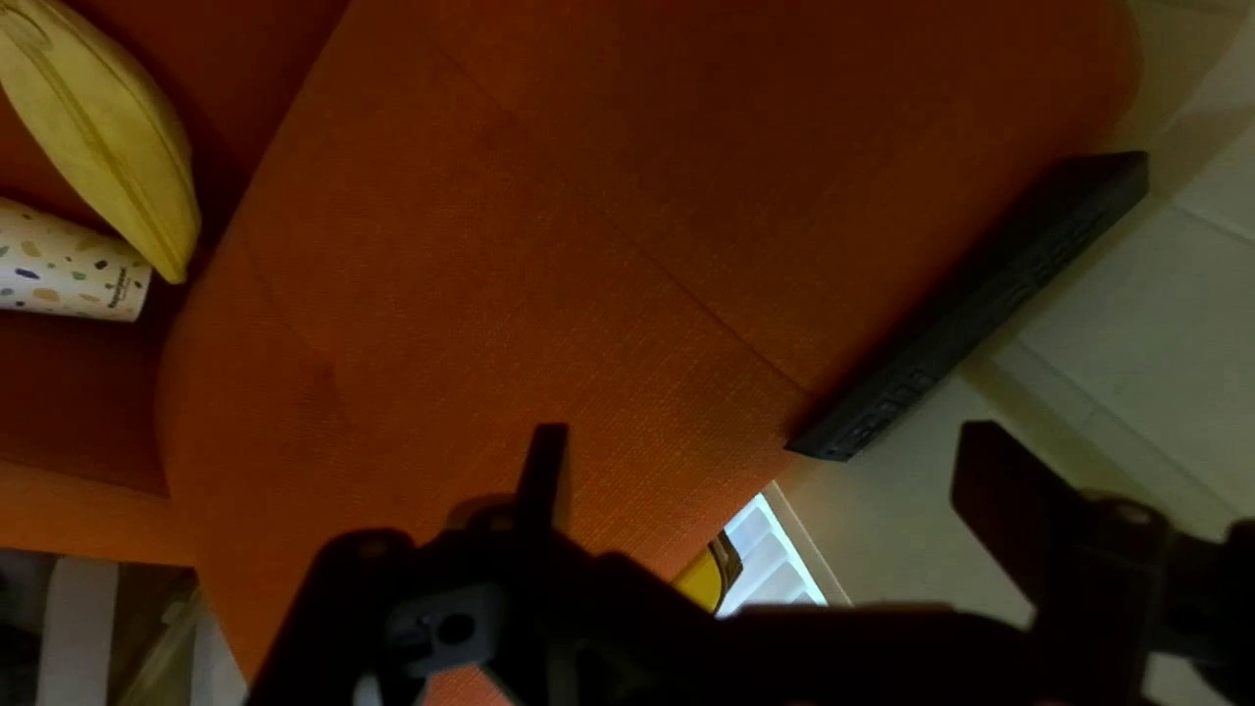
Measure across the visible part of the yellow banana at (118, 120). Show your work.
Real size ~ 8.9 cm
Opposite edges: (56, 166), (159, 91)
Size in the image = sqrt((159 - 56)**2 + (166 - 91)**2) = 127 px
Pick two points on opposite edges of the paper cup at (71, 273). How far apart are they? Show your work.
Real size ~ 6.9 cm
Opposite edges: (66, 315), (77, 225)
Size in the image = sqrt((77 - 66)**2 + (315 - 225)**2) = 91 px
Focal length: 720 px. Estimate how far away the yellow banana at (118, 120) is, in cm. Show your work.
Depth = focal length * real size / size in the image = 720 * 8.9 / 127 = 50.5 cm
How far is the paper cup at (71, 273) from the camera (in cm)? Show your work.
Depth = focal length * real size / size in the image = 720 * 6.9 / 91 = 54.6 cm
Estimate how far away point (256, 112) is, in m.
0.575
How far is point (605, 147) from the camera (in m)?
0.337
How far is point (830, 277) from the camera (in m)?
0.306
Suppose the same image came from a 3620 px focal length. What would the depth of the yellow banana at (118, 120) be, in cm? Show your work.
Depth = focal length * real size / size in the image = 3620 * 8.9 / 127 = 253.7 cm
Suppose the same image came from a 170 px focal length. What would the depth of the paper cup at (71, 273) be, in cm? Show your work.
Depth = focal length * real size / size in the image = 170 * 6.9 / 91 = 12.9 cm
